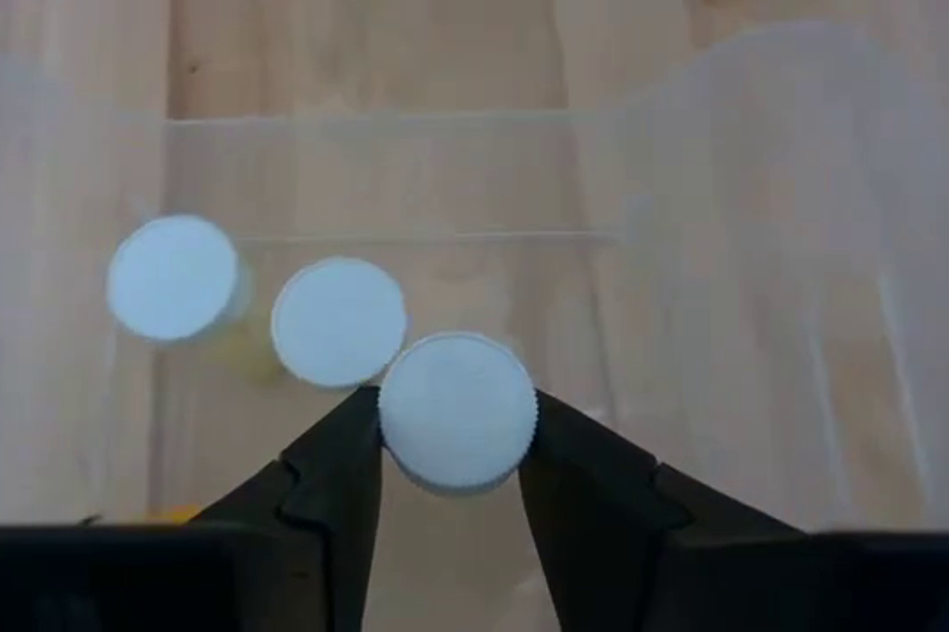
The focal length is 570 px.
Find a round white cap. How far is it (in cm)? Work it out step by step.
Location: (174, 286)
Endpoints: (112, 310), (232, 245)
Size in the image = sqrt((232 - 112)^2 + (310 - 245)^2) = 136 px
Physical size ≈ 2.6 cm
Depth = focal length * physical size / size in the image = 570 * 2.6 / 136 = 10.9 cm
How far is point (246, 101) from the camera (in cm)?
19.9
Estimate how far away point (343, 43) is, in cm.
20.4
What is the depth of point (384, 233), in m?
0.186
